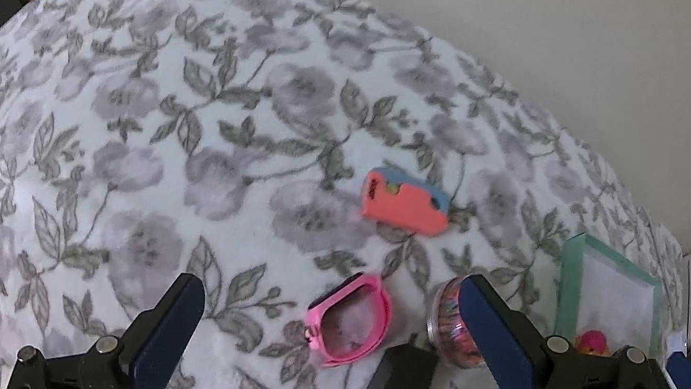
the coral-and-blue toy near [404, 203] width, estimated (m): 0.04
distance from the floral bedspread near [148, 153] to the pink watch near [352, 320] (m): 0.20
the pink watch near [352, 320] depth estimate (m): 0.21
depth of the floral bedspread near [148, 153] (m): 0.23
